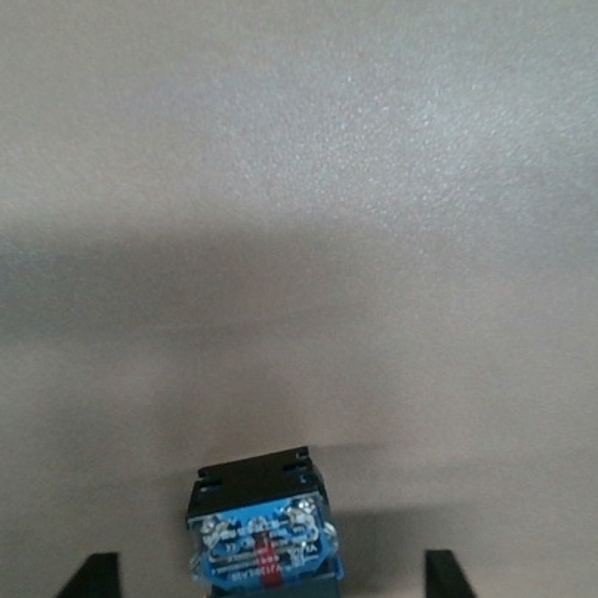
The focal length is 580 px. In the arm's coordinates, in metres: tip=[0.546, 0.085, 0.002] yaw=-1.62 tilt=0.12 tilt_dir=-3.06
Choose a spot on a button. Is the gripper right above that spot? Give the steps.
Button: pixel (265, 555)
Spot straight below the gripper: (272, 566)
Offset right in the picture ≈ 0.000 m
Offset up in the picture ≈ 0.018 m
Picture right, in the arm's axes = (cos(yaw), sin(yaw)) = (cos(-1.62), sin(-1.62)) = (-0.049, -0.999)
Picture up, in the arm's axes = (-sin(yaw), cos(yaw)) = (0.999, -0.049)
Move = offset right × picture right + offset up × picture up = 0.000 × (-0.049, -0.999) + 0.018 × (0.999, -0.049) = (0.018, -0.001) m
Target = tip + move = (0.546, 0.085) + (0.018, -0.001) = (0.564, 0.084) m
Distance to move = √(0.018² + (-0.001)²) = 0.018 m
Lined up (within 0.02 m)? 0.018 < 0.02, so yes
